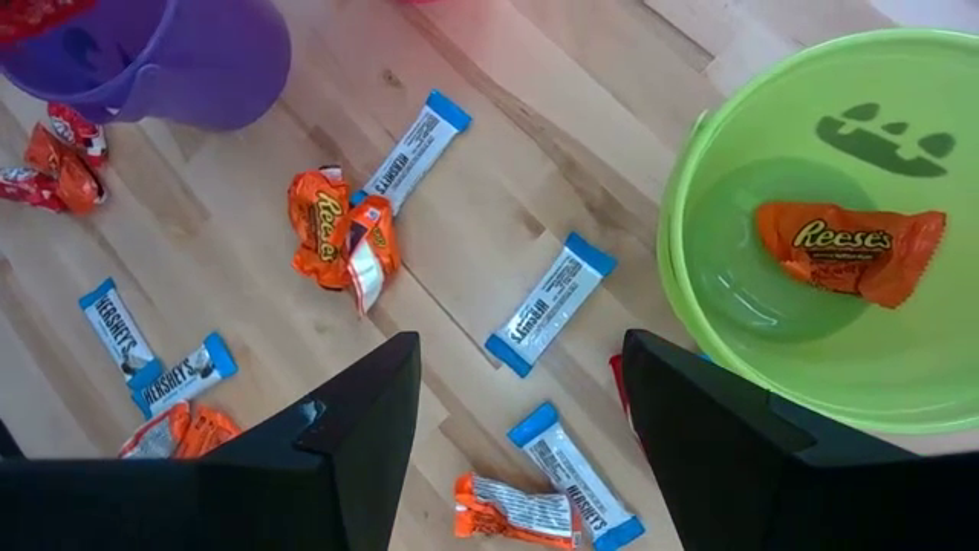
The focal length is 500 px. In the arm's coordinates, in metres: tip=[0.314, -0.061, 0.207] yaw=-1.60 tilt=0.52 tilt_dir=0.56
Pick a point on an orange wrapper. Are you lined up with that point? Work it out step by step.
Orange wrapper: at (854, 253)
Spot straight below the gripper: (606, 322)
Gap right in the image ≈ 0.130 m
Gap up in the image ≈ 0.037 m
Image right, in the arm's axes = (cos(yaw), sin(yaw)) = (cos(-1.60), sin(-1.60)) = (-0.029, -1.000)
Image up, in the arm's axes = (-sin(yaw), cos(yaw)) = (1.000, -0.029)
Move = gap right × image right + gap up × image up = 0.130 × (-0.029, -1.000) + 0.037 × (1.000, -0.029) = (0.033, -0.131) m
New position = tip + move = (0.314, -0.061) + (0.033, -0.131) = (0.347, -0.192) m
Distance to move = √(0.033² + (-0.131)²) = 0.135 m
Lined up (within 0.02 m)? 0.135 ≥ 0.02, so no
